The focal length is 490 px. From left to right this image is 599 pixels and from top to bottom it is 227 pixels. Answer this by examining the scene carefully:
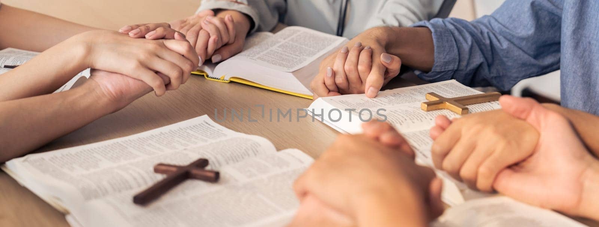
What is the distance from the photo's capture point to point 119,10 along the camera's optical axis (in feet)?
7.43

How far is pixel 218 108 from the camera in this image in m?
0.97

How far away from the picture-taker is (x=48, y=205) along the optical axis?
0.61 metres

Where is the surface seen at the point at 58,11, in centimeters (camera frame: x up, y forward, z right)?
(46, 220, -108)

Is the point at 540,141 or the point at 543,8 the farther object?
the point at 543,8

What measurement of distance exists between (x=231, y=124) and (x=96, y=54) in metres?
0.27

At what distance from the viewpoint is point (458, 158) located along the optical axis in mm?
601

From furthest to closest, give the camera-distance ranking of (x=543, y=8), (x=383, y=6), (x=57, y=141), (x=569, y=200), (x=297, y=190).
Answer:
(x=383, y=6)
(x=543, y=8)
(x=57, y=141)
(x=569, y=200)
(x=297, y=190)

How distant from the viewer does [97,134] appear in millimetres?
832

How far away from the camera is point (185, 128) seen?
2.63 feet

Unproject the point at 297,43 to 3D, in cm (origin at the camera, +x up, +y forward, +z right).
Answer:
(19, 132, -1)

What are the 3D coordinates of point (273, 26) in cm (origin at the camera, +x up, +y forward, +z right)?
(29, 165, -9)

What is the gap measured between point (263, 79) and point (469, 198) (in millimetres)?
601

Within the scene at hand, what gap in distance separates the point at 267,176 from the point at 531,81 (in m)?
1.23

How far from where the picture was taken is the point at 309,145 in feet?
2.65

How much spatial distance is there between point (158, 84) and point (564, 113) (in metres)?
0.65

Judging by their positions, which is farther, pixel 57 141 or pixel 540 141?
pixel 57 141

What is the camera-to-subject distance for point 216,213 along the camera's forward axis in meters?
0.54

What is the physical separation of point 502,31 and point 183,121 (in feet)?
2.85

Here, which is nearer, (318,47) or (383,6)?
(318,47)

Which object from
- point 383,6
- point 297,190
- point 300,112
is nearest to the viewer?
point 297,190

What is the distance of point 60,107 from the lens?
31.4 inches

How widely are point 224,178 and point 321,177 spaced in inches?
9.4
